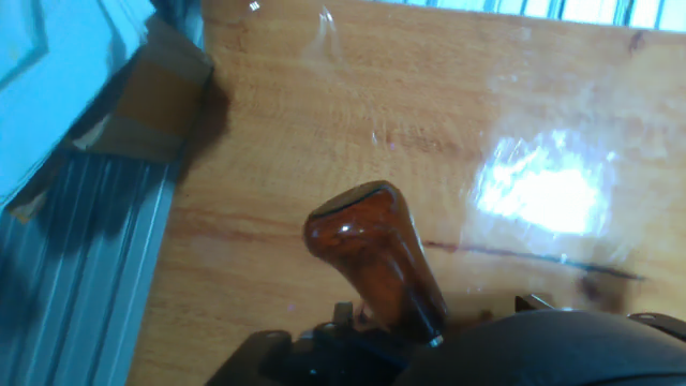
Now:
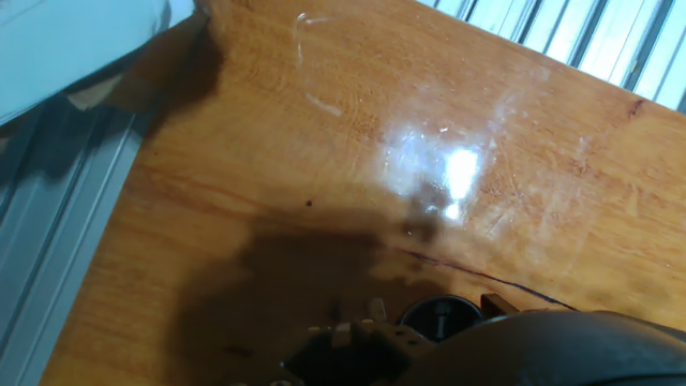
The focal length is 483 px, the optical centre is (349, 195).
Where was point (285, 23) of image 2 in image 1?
[275, 55]
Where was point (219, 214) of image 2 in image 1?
[244, 239]
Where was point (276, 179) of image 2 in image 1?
[288, 196]
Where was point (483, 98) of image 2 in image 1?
[468, 73]
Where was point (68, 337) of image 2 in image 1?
[135, 375]
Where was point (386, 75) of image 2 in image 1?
[370, 77]
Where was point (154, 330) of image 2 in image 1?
[204, 358]
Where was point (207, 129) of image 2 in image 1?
[224, 164]
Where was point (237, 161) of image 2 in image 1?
[252, 187]
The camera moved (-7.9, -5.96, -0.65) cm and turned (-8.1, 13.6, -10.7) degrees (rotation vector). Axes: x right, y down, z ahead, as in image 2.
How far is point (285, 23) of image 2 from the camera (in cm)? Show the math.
In image 1: (275, 55)
Lens distortion: small
With the camera's turn undone = (275, 55) rotated by (8.1, -13.6, 10.7) degrees = (182, -59)
Shift in x = 182 - 285 = -103 px
Pixels from centre = 182 - 349 = -167 px
Depth = (focal length * move right - pixels from centre * move ahead) / shift = (483 * (-7.9) - (-167) * (-0.65)) / (-103) = (-3815.7 - 108.55) / (-103) = -3924.25 / (-103) = 38.1 cm
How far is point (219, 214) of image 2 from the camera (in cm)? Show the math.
In image 1: (244, 239)
Lens distortion: small
With the camera's turn undone = (244, 239) rotated by (8.1, -13.6, 10.7) degrees = (115, 138)
Shift in x = 115 - 219 = -104 px
Pixels from centre = 115 - 349 = -234 px
Depth = (focal length * move right - pixels from centre * move ahead) / shift = (483 * (-7.9) - (-234) * (-0.65)) / (-104) = (-3815.7 - 152.1) / (-104) = -3967.8 / (-104) = 38.2 cm
